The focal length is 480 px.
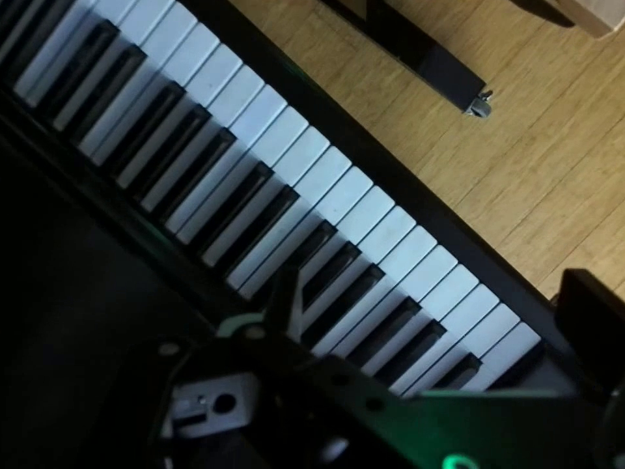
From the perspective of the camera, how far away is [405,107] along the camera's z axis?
1.154m

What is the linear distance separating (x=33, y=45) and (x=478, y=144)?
99.9cm

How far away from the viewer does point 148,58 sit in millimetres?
392

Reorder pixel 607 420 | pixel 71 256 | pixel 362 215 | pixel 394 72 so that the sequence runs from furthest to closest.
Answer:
pixel 394 72 → pixel 362 215 → pixel 71 256 → pixel 607 420

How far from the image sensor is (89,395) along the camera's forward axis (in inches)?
12.58

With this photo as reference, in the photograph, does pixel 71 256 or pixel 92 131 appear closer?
pixel 71 256

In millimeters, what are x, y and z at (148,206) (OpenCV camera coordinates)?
(-138, -24, 412)

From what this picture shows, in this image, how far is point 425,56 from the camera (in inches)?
40.81

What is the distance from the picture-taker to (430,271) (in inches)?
15.45

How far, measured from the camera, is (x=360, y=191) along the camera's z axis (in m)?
0.390

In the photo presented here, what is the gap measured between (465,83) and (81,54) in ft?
2.770

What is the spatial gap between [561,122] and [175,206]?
1.059m

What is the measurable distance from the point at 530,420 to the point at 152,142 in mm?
377

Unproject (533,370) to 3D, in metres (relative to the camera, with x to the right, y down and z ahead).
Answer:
(0.182, 0.112, 0.385)

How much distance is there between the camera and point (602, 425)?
0.242ft

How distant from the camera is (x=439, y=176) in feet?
3.898

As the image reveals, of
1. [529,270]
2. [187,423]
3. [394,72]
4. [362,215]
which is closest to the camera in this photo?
[187,423]

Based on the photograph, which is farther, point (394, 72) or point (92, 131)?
point (394, 72)

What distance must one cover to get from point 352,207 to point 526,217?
0.960 metres

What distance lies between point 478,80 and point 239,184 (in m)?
0.807

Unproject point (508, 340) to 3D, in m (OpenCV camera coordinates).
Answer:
(0.163, 0.088, 0.390)

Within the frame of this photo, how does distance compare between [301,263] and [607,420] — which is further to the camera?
[301,263]

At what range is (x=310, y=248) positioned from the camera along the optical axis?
0.400 meters
